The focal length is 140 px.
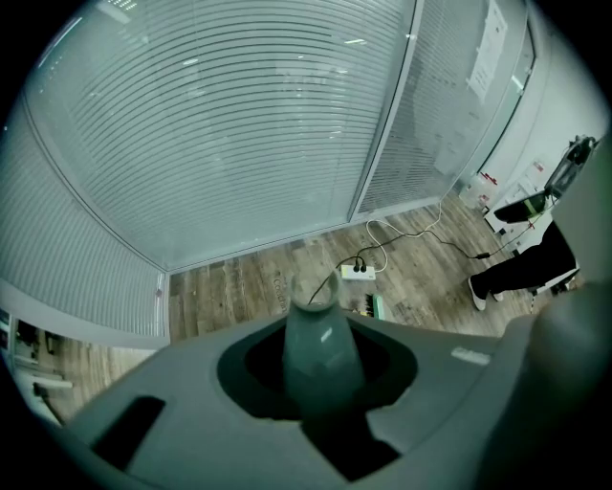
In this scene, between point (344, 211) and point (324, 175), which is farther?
point (344, 211)

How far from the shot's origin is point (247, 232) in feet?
2.549

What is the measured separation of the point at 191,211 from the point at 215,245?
0.279 meters

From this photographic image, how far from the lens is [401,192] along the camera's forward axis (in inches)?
38.46

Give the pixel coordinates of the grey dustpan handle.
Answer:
(316,325)

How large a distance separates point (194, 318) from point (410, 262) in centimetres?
141.2

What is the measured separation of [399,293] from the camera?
77.4 centimetres

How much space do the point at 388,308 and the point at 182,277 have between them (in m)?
1.283

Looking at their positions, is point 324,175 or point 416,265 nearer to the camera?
point 324,175

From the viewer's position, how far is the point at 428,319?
2.224 ft

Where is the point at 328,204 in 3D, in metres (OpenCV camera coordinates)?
(0.121, -0.233, 0.832)

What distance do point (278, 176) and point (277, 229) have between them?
0.352 metres

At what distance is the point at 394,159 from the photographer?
68.1cm

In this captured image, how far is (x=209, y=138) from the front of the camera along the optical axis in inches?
13.65

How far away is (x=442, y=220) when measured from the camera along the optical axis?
3.904ft

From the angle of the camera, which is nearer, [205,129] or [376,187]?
[205,129]

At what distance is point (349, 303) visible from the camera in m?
0.738

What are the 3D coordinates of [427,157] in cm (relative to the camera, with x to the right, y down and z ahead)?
(81.2, -58.5, 72.3)
